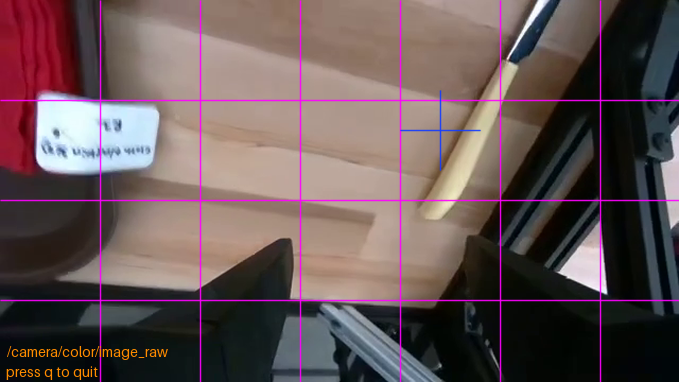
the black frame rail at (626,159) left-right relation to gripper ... right
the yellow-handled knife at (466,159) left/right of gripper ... right
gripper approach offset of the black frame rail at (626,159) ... 7.6 centimetres
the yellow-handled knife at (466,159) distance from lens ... 22.3 centimetres
